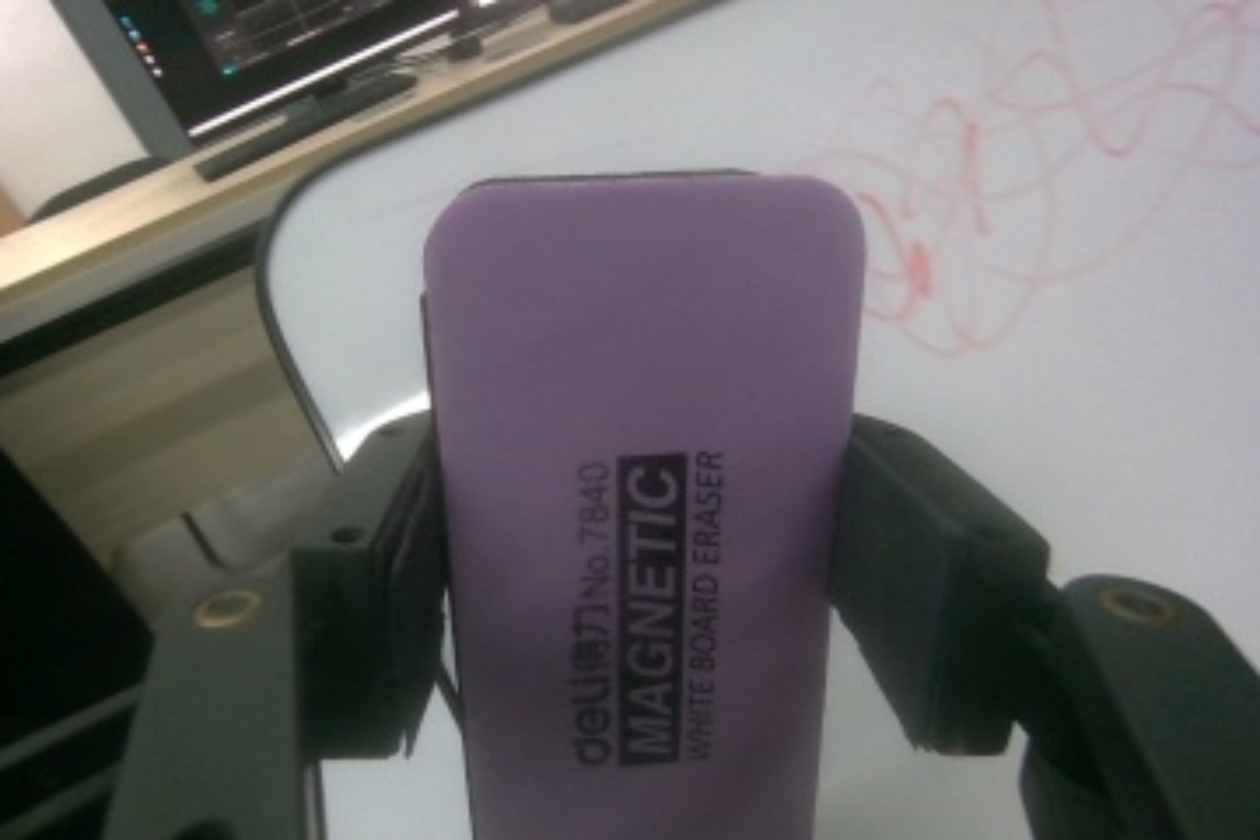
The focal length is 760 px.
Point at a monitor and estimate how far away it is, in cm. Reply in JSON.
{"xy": [204, 61], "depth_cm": 156.6}
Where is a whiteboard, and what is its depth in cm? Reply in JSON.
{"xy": [1062, 141], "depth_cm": 19.9}
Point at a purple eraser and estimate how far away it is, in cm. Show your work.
Position in the image: (642, 302)
Edge pixels: (449, 507), (834, 507)
Apparent span = 834 − 449 = 385 px
Real span ≈ 4.5 cm
Depth = focal length × real span ÷ apparent span = 760 × 4.5 ÷ 385 = 8.9 cm
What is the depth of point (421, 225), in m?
0.188
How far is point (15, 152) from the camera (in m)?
3.885
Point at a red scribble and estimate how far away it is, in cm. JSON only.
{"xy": [1009, 180], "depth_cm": 19.7}
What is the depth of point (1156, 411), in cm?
18.9
